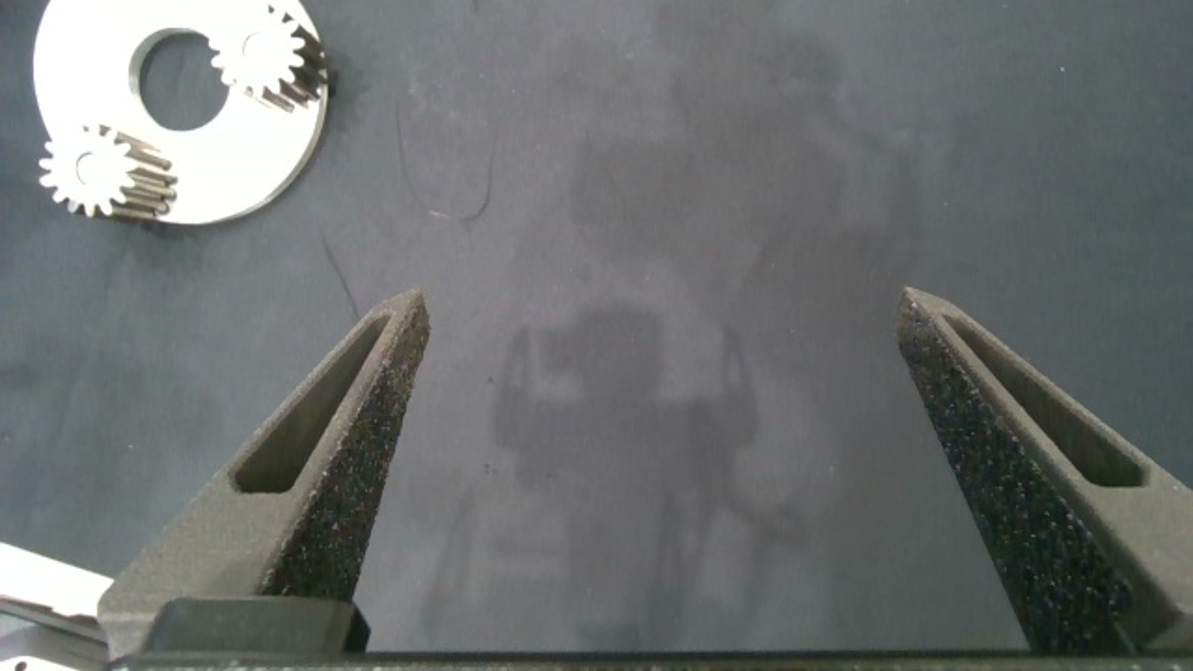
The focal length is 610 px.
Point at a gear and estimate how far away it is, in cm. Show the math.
Position in the image: (109, 176)
Endpoints: (104, 214), (111, 129)
Apparent span = √((111 − 104)² + (214 − 129)²) = 85 px
Physical span ≈ 3.9 cm
Depth = focal length × physical span / apparent span = 610 × 3.9 / 85 = 28.0 cm
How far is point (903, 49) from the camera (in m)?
0.301
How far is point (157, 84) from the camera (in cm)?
29.9
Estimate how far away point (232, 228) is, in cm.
30.4
